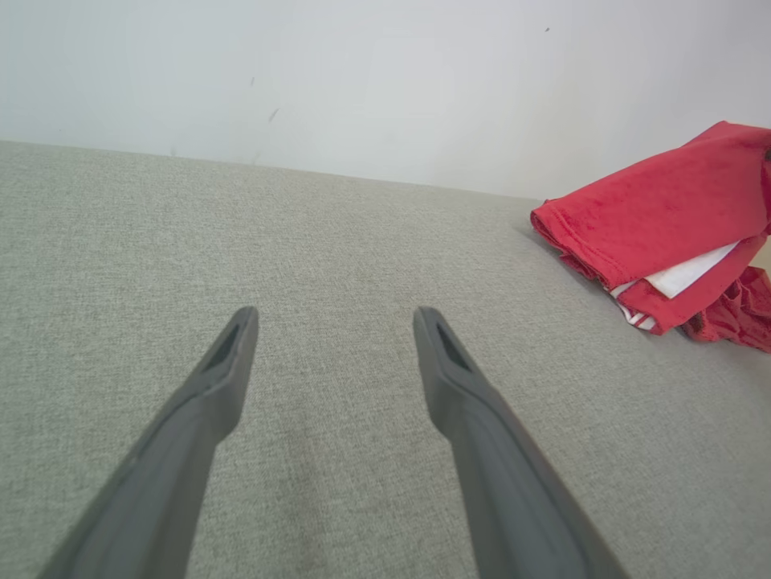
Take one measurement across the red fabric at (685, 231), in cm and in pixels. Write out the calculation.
Actual span ≈ 18.1 cm
Edges: (652, 158), (735, 341)
Apparent span = √((735 − 652)² + (341 − 158)²) = 201 px
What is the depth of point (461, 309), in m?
0.247
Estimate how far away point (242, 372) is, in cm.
8.9
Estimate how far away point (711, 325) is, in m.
0.313
